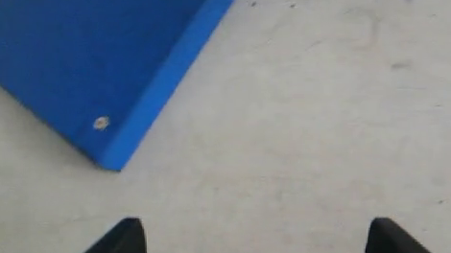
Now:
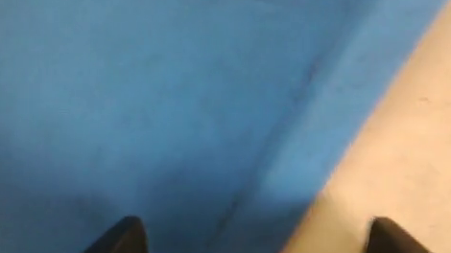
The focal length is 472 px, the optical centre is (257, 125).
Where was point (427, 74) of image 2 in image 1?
[254, 37]
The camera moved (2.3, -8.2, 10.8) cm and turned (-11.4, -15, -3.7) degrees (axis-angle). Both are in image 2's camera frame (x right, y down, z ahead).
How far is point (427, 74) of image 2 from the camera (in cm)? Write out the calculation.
Same point in image 1: (254, 37)
Lens distortion: small
Corrected for the turn = (254, 37) rotated by (11.4, 15, 3.7) degrees = (394, -67)
Disparity in y = -67 − 74 = -141 px
Pixels from centre = -67 − 125 = -192 px
Depth = (focal length × move down − pixels from centre × move ahead) ÷ disparity = (472 × (-8.2) − (-192) × 10.8) ÷ (-141) = (-3870.4 − (-2073.6)) ÷ (-141) = -1796.8 ÷ (-141) = 12.7 cm
